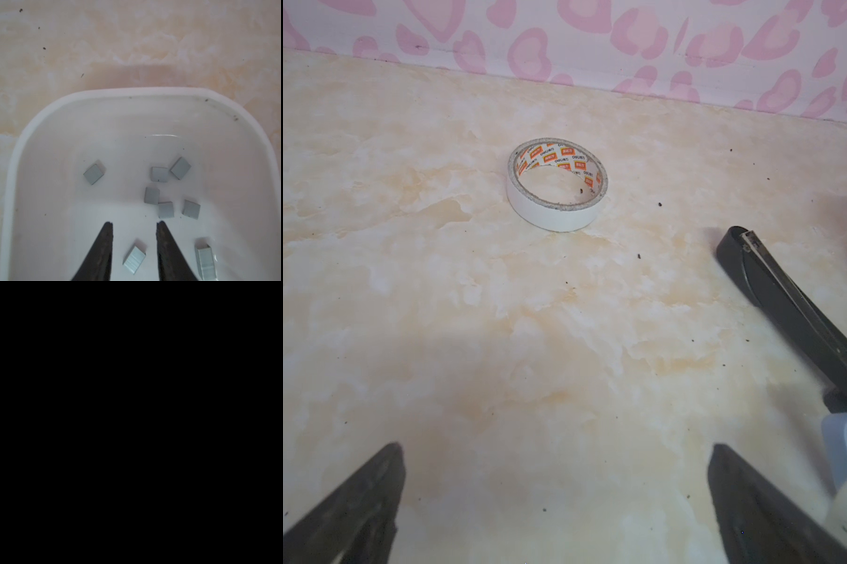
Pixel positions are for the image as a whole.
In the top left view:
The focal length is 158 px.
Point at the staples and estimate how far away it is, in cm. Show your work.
Pixel: (134, 259)
Endpoints: (128, 269), (140, 250)
Apparent size = sqrt((140 - 128)^2 + (269 - 250)^2) = 22 px
Actual size ≈ 2.0 cm
Distance = focal length * actual size / apparent size = 158 * 2.0 / 22 = 14.4 cm
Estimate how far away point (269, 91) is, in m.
0.18
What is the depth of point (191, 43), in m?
0.18
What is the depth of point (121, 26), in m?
0.18
